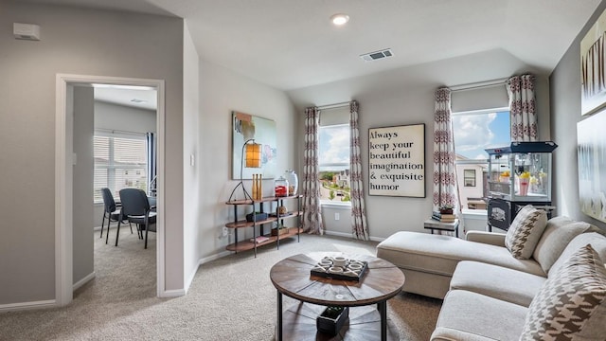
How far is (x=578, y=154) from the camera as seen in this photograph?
2.33 meters

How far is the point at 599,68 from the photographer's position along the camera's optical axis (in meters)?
1.87

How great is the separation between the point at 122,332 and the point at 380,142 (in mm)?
3976

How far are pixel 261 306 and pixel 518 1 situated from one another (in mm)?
3297

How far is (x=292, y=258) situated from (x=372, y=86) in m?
3.21

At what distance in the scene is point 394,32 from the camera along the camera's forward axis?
2.95 metres

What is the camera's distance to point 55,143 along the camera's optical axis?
8.08 feet

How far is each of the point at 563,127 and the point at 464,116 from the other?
4.42ft

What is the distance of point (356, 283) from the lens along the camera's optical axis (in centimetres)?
177

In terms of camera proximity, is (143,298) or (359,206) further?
(359,206)

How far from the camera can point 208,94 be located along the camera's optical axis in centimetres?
371

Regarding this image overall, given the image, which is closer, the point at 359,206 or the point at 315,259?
the point at 315,259

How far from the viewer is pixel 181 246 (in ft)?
8.78

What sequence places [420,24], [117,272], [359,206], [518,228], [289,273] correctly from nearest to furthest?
[289,273] → [518,228] → [420,24] → [117,272] → [359,206]

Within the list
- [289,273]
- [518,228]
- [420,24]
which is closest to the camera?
[289,273]

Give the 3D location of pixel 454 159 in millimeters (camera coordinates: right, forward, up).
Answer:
(2176, 4047, 156)

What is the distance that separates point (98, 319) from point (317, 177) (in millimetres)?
3659

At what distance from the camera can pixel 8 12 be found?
2385 millimetres

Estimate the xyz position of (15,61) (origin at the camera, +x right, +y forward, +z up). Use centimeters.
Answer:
(-243, 239, 93)

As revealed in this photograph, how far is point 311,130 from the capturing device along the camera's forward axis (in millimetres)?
5215

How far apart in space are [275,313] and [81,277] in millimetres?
2149

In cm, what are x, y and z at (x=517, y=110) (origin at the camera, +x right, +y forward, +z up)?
(265, 350, 74)
